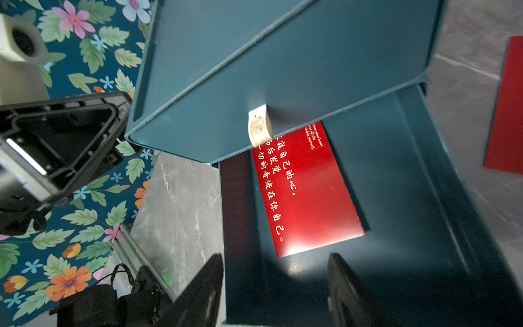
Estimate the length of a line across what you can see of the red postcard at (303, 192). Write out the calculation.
Actual size ≈ 9.4 cm
Opposite edges: (265, 207), (342, 177)
Apparent size = sqrt((342 - 265)^2 + (207 - 177)^2) = 83 px
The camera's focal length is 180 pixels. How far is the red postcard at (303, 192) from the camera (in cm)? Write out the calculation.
Distance = focal length * actual size / apparent size = 180 * 9.4 / 83 = 20.4 cm
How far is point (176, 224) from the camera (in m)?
0.45
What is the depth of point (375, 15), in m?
0.08
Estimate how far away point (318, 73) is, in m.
0.10
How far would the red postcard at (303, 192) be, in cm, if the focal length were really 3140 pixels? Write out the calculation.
Distance = focal length * actual size / apparent size = 3140 * 9.4 / 83 = 355.6 cm
